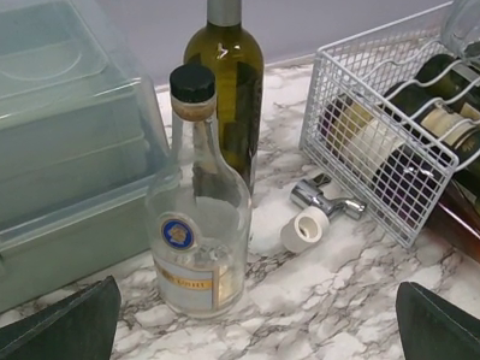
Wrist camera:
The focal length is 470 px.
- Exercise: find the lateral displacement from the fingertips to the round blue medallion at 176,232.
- 7.1 cm left to line up with the round blue medallion at 176,232.
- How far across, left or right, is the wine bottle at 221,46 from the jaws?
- Estimate: 4.1 cm left.
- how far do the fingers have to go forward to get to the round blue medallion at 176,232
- Roughly 15.1 cm.
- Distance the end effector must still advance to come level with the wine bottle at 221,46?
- Roughly 29.5 cm.
